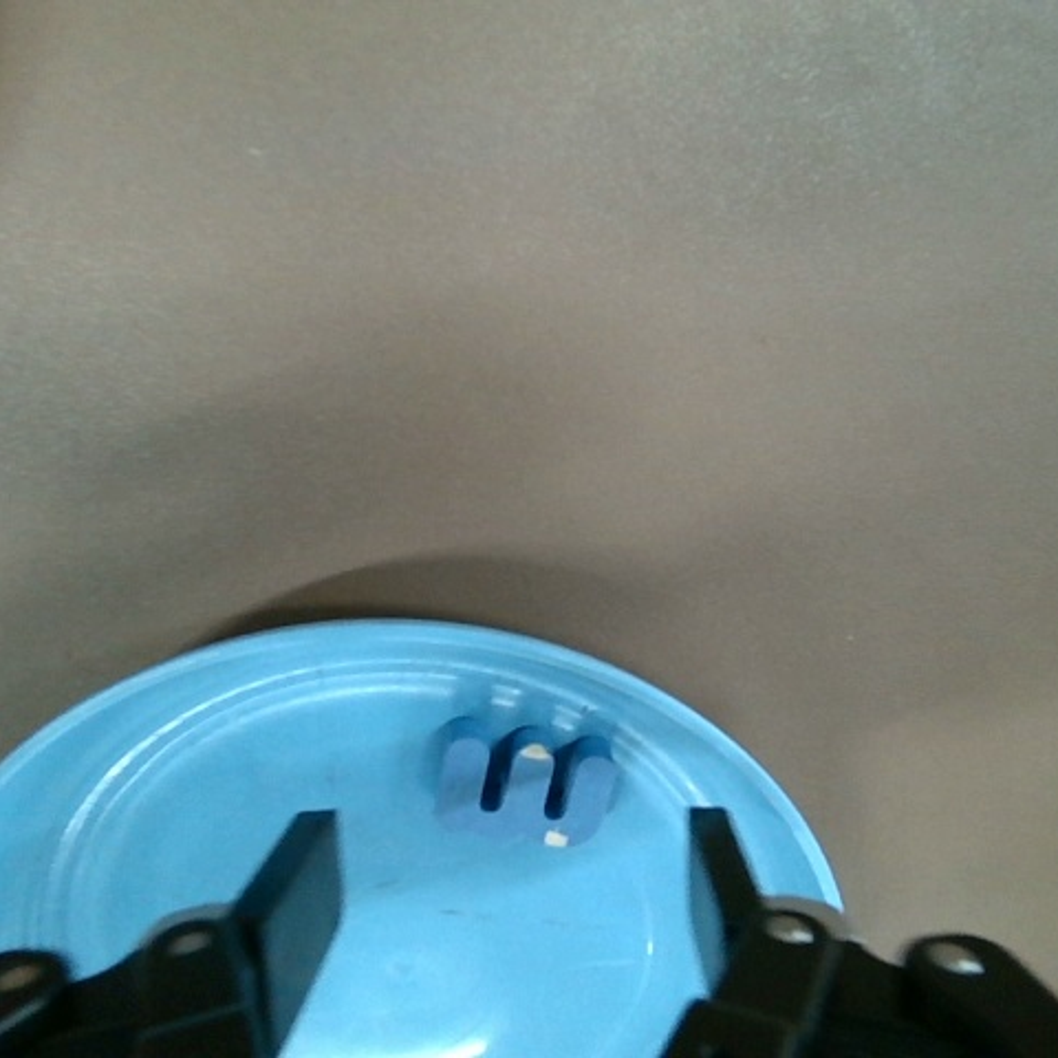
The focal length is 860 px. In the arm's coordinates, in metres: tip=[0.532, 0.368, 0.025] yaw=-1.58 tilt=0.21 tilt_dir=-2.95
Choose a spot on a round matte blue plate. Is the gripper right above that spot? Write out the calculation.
Round matte blue plate: pixel (144, 805)
Going straight down, the gripper lands at: (511, 793)
Error right in the picture ≈ -0.077 m
Error up in the picture ≈ -0.002 m
Picture right, in the arm's axes = (cos(yaw), sin(yaw)) = (cos(-1.58), sin(-1.58)) = (-0.009, -1.000)
Picture up, in the arm's axes = (-sin(yaw), cos(yaw)) = (1.000, -0.009)
Move = error right × picture right + error up × picture up = -0.077 × (-0.009, -1.000) + (-0.002) × (1.000, -0.009) = (-0.001, 0.077) m
New position = tip + move = (0.532, 0.368) + (-0.001, 0.077) = (0.531, 0.445) m
Distance to move = √((-0.001)² + 0.077²) = 0.077 m
Lined up (within 0.02 m)? 0.077 ≥ 0.02, so no
